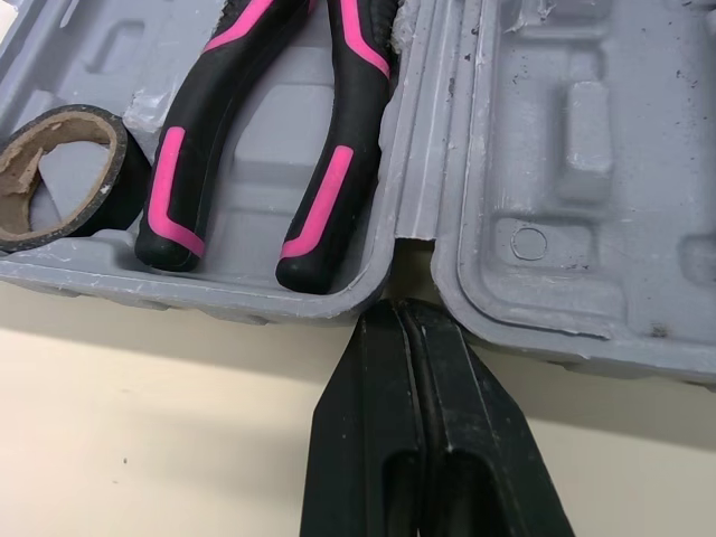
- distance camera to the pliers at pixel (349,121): 9.9 cm
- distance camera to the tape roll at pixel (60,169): 11.9 cm
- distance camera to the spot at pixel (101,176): 10.9 cm
